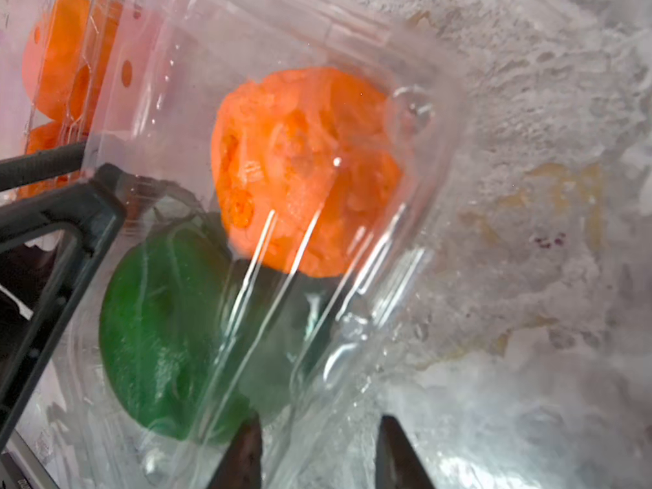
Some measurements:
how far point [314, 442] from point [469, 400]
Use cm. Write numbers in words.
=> Seven centimetres.
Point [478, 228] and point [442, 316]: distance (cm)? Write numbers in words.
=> Three centimetres.
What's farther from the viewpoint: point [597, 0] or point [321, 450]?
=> Point [321, 450].
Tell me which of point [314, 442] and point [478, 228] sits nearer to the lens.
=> Point [478, 228].
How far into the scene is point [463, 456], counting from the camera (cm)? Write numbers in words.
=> Fourteen centimetres.
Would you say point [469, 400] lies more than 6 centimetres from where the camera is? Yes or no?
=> Yes.
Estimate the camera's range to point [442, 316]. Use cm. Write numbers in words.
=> Fourteen centimetres.
